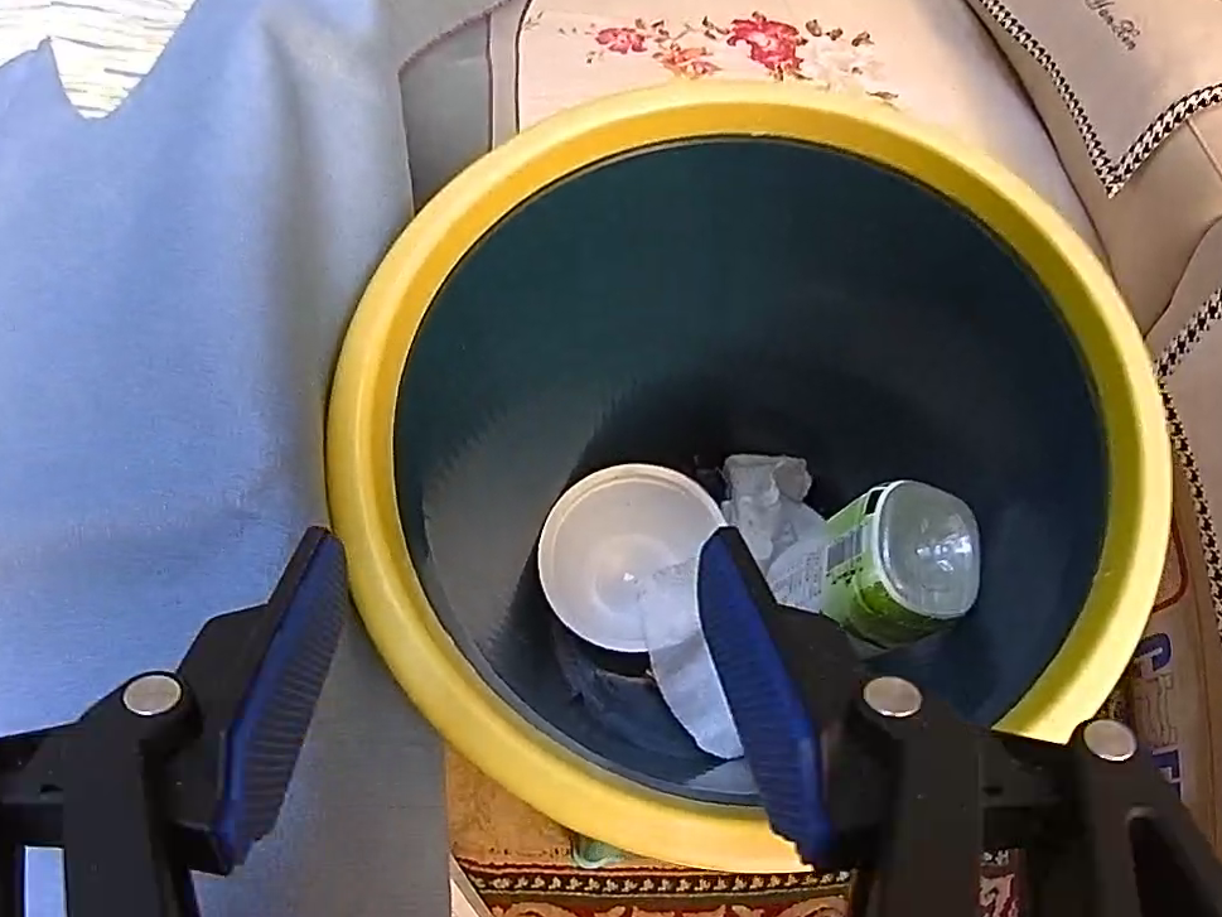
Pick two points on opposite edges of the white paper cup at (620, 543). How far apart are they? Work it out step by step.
Physical size ≈ 8.9 cm
Edges: (569, 629), (666, 470)
Apparent size = sqrt((666 - 569)^2 + (629 - 470)^2) = 186 px
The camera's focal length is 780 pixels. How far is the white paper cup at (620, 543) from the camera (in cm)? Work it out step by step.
Distance from the camera = focal length * physical size / apparent size = 780 * 8.9 / 186 = 37.3 cm
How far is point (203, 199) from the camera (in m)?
0.18
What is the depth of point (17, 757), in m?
0.07
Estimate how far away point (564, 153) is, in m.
0.23
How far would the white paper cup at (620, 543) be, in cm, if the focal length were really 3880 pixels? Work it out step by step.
Distance from the camera = focal length * physical size / apparent size = 3880 * 8.9 / 186 = 185.7 cm
